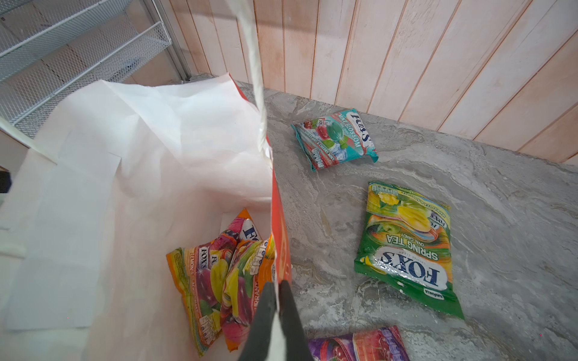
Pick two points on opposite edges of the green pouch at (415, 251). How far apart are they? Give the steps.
Real span ≈ 15.2 cm
Edges: (401, 292), (433, 201)
Span in pixels = √((433 - 401)² + (292 - 201)²) = 96 px
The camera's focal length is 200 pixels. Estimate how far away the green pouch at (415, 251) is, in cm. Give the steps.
Depth = focal length × real span / span in pixels = 200 × 15.2 / 96 = 31.7 cm
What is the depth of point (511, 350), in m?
0.254
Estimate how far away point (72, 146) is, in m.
0.146
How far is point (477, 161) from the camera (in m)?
0.387
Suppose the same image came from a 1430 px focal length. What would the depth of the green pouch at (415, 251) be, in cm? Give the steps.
Depth = focal length × real span / span in pixels = 1430 × 15.2 / 96 = 226.4 cm
